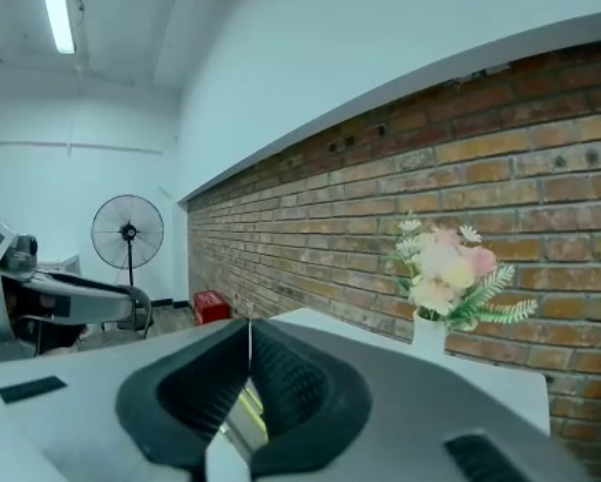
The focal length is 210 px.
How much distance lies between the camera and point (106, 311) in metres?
0.138

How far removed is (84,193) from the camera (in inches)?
62.63

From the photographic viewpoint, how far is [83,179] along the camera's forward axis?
1558mm

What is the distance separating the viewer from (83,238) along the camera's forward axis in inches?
64.14

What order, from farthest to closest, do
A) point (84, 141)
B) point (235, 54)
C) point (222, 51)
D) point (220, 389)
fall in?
1. point (84, 141)
2. point (222, 51)
3. point (235, 54)
4. point (220, 389)

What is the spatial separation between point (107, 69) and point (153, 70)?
681mm

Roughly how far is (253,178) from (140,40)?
237.1cm

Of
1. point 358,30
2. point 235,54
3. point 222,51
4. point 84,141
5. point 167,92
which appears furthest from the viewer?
point 167,92

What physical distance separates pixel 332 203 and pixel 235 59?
108.6 centimetres

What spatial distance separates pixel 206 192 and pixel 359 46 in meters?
1.735

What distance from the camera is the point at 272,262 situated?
3.374 ft

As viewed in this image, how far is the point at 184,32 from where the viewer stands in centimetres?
127.6

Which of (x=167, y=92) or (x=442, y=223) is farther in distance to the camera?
(x=167, y=92)

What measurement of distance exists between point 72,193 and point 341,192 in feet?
9.528

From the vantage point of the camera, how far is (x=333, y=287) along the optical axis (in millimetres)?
757

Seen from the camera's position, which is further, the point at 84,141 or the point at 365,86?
the point at 84,141

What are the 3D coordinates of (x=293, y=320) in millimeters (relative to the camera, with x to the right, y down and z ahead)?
(-19, 288, 751)

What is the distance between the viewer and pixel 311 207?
820 mm

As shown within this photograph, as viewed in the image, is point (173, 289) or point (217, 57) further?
point (173, 289)

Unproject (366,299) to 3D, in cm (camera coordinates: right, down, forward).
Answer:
(20.9, 18.4, 66.2)

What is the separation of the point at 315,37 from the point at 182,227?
8.273 ft

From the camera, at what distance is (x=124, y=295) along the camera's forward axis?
156 millimetres

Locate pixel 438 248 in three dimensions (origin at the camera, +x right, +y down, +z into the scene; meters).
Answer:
(0.197, 0.015, 0.285)
